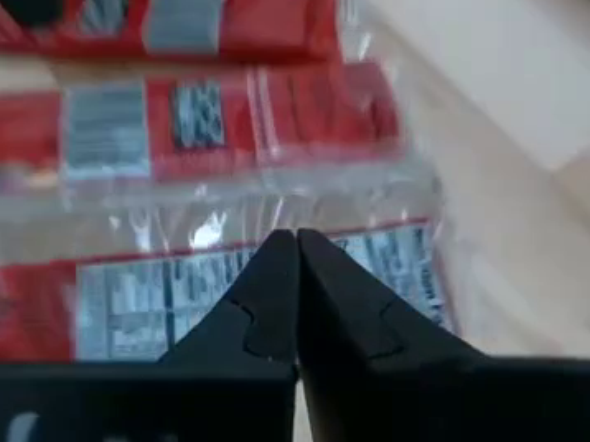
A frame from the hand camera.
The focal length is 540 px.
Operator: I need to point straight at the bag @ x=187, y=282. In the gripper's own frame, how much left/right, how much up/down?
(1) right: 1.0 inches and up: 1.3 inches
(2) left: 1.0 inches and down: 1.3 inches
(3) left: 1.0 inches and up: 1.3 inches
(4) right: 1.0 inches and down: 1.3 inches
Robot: (2) left: 1.0 inches and down: 1.3 inches
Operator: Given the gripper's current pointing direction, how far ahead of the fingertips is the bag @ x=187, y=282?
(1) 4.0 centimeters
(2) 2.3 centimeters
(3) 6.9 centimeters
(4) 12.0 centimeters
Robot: (1) 4.0 centimeters
